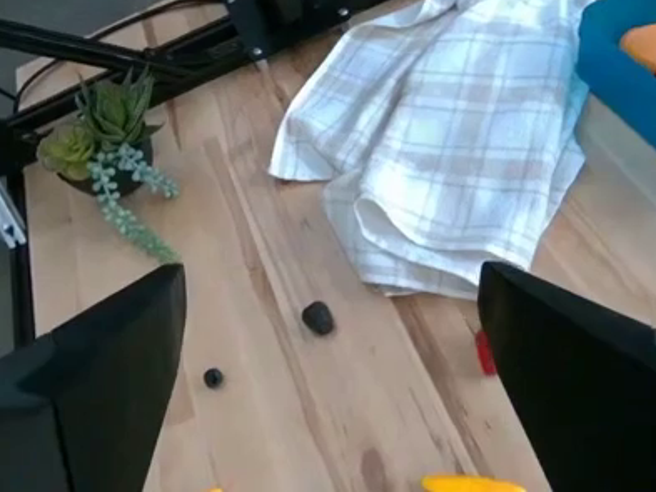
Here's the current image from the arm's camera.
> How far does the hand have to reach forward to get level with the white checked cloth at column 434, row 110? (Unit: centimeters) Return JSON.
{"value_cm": 40.2}
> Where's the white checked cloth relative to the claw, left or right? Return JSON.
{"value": "right"}
